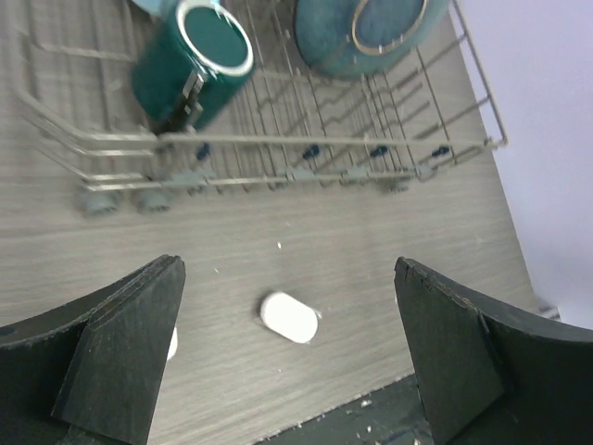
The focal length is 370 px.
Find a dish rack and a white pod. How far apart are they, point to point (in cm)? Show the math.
Dish rack: at (398, 125), depth ~ 58.1 cm
White pod: at (291, 319), depth ~ 37.7 cm
Offset across the image ~ 30.7 cm
Depth offset = 58.1 - 37.7 = 20.4 cm
Total distance = sqrt(offset across the image**2 + depth offset**2) = sqrt(30.7**2 + 20.4**2) = 36.9 cm
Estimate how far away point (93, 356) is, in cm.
8.3
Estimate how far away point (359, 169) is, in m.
0.396
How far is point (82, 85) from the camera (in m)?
0.351
